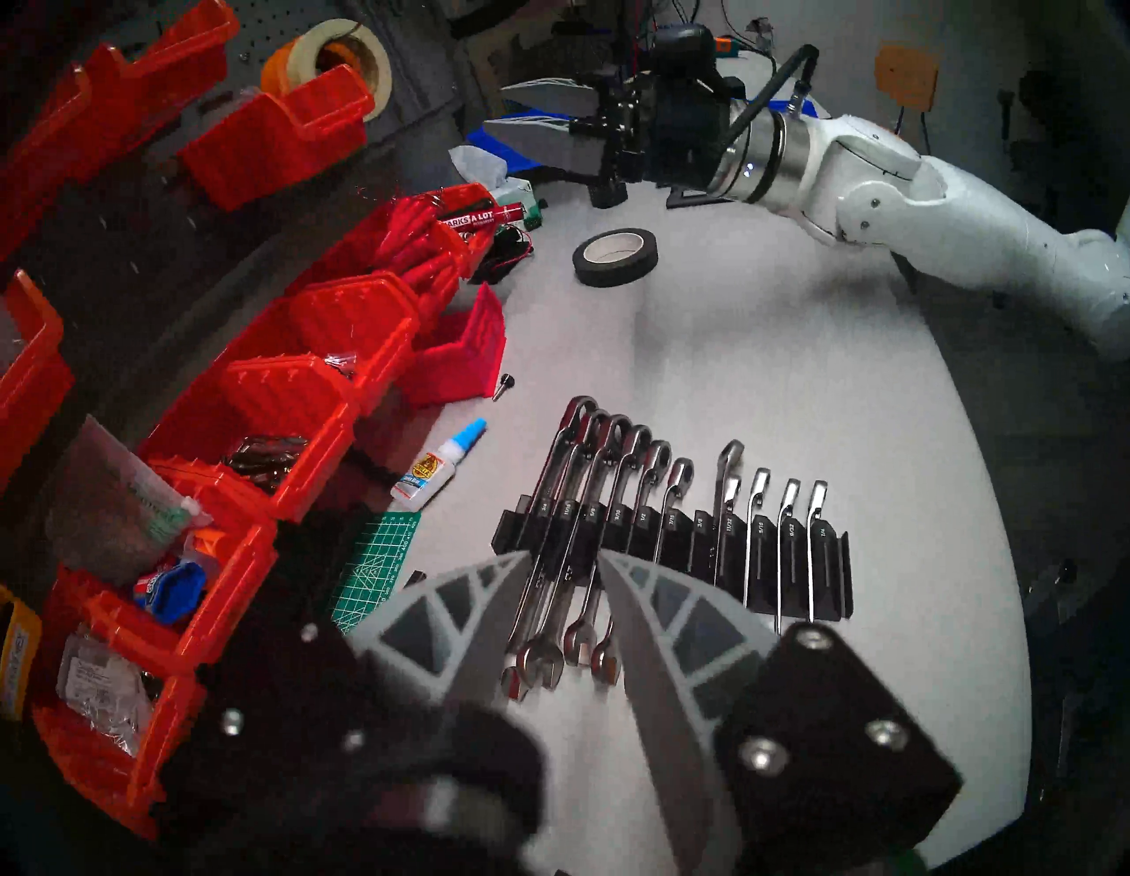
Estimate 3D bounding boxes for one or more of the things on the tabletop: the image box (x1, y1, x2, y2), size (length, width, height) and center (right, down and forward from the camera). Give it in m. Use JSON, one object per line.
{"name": "white glue bottle", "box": [390, 418, 486, 512], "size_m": [0.104, 0.028, 0.022], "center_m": [-0.110, 0.024, 0.388]}

